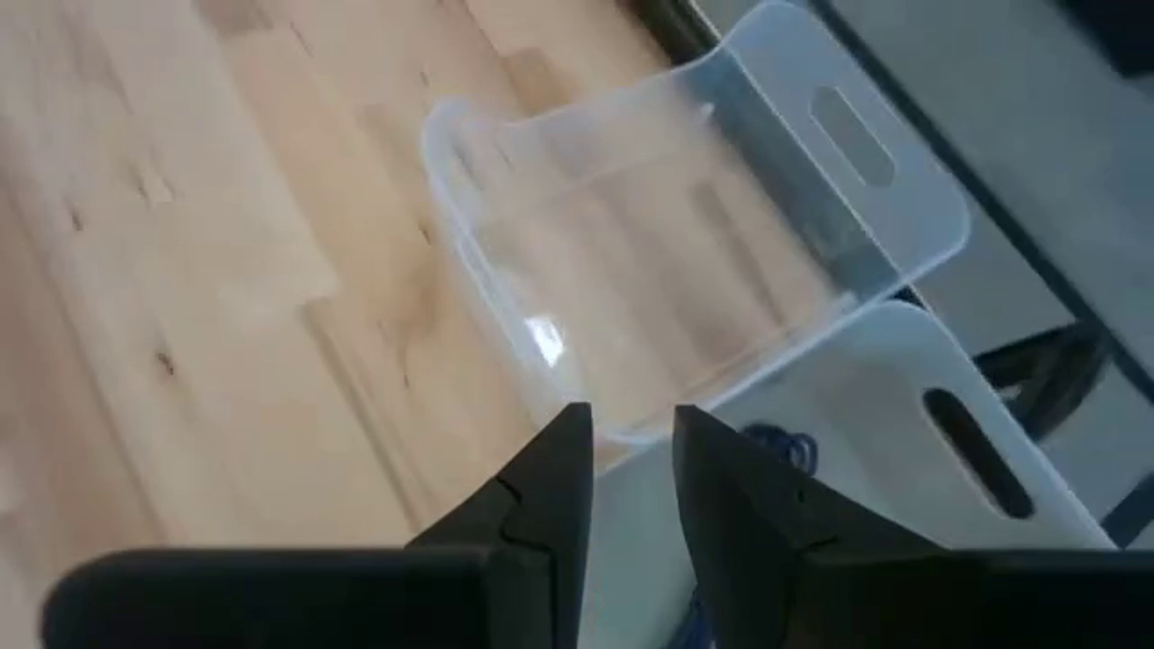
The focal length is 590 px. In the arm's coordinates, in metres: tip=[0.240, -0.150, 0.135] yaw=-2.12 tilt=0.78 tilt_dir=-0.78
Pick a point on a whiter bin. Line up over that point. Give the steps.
Whiter bin: pixel (882, 487)
Spot straight below the gripper: (524, 503)
Gap right in the picture ≈ 0.172 m
Gap up in the picture ≈ 0.010 m
Picture right, in the arm's axes = (cos(yaw), sin(yaw)) = (cos(-2.12), sin(-2.12)) = (-0.522, -0.853)
Picture up, in the arm's axes = (-sin(yaw), cos(yaw)) = (0.853, -0.522)
Move = gap right × picture right + gap up × picture up = 0.172 × (-0.522, -0.853) + 0.010 × (0.853, -0.522) = (-0.081, -0.152) m
Goal = tip + move = (0.240, -0.150) + (-0.081, -0.152) = (0.159, -0.302) m
Length of the move = √((-0.081)² + (-0.152)²) = 0.172 m
Lined up before moving (within 0.02 m)? 0.172 ≥ 0.02, so no
